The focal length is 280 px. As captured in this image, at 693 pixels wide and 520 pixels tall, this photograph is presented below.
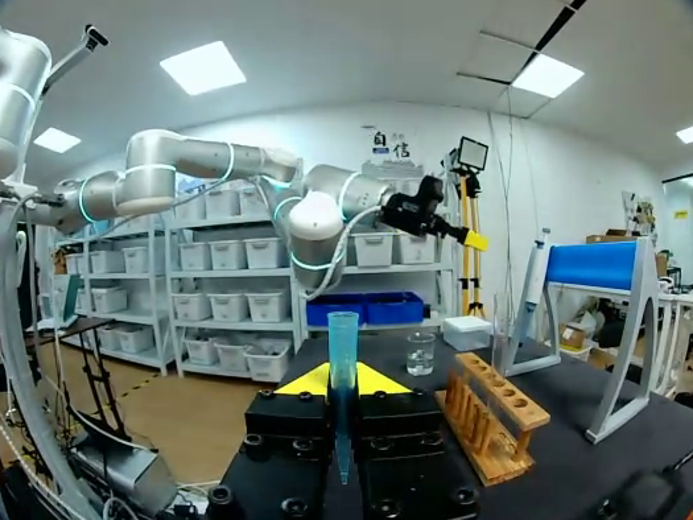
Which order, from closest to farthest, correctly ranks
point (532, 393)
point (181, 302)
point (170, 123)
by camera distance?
1. point (532, 393)
2. point (181, 302)
3. point (170, 123)

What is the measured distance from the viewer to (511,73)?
1771mm

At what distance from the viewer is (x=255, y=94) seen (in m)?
2.261

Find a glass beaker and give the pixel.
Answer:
(419,349)

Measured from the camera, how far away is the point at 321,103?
2565 mm

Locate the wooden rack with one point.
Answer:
(498, 411)

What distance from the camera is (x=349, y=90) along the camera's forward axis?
7.691ft

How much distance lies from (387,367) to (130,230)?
274.8 cm

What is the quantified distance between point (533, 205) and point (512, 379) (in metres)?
2.817

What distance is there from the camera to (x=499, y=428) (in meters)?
0.292

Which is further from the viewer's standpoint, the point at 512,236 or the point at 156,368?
the point at 512,236

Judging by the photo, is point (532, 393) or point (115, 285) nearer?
point (532, 393)

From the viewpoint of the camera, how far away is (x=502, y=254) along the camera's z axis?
2486 millimetres

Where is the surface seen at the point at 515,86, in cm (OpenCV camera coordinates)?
(163.4, -168.8, 193.6)

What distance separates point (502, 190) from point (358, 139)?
1.564 metres

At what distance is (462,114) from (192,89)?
8.983ft

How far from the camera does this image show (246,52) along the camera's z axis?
1.628 meters

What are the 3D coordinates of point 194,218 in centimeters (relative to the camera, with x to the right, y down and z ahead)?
(-126.3, -35.1, 206.1)

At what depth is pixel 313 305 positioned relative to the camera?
2.011m
